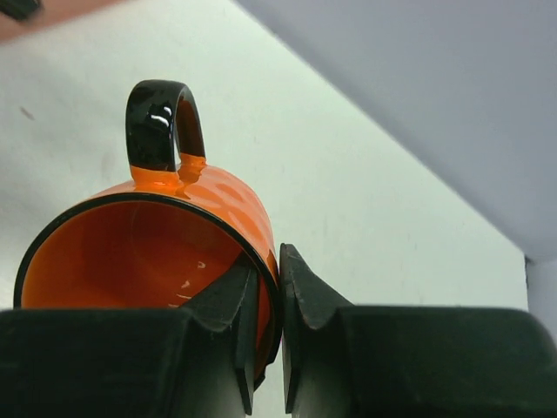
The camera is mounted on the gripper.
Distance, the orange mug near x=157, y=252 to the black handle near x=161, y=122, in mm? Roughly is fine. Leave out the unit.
98
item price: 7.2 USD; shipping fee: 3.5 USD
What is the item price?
7.2 USD
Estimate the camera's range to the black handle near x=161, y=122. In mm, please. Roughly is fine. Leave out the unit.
104
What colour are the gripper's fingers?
They are black or very dark grey.
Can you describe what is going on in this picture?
A robot's wrist camera or hand-held gripper looks at a mug whose rim is between two dark gripper fingers. Behind it is a pale, plain surface with a greyish area beyond its edge. Part of another object, blurry and cut off, shows in the top left corner.
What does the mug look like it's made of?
It looks like glazed ceramic.
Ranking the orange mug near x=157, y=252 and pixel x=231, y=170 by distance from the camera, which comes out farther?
pixel x=231, y=170
